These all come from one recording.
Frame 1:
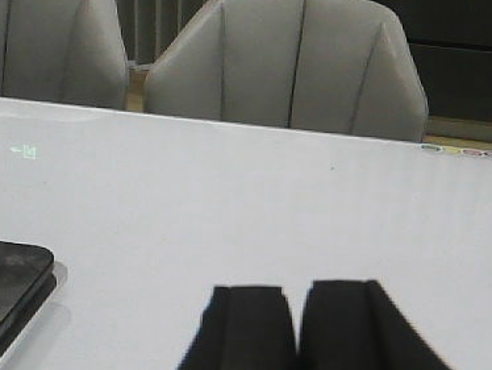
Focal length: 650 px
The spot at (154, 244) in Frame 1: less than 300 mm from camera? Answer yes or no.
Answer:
No.
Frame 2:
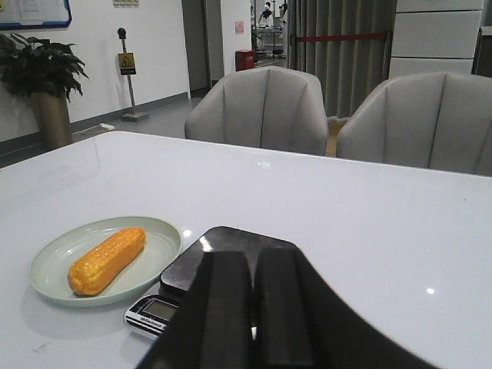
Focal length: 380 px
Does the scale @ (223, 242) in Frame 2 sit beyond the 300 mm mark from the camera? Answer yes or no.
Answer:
Yes.
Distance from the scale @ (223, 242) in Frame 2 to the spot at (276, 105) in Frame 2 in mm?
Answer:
About 831 mm.
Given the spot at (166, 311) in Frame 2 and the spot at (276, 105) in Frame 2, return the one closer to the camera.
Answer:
The spot at (166, 311) in Frame 2.
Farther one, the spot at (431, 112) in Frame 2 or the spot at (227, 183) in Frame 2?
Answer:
The spot at (431, 112) in Frame 2.
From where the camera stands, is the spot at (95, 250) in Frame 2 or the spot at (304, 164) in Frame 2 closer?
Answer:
The spot at (95, 250) in Frame 2.
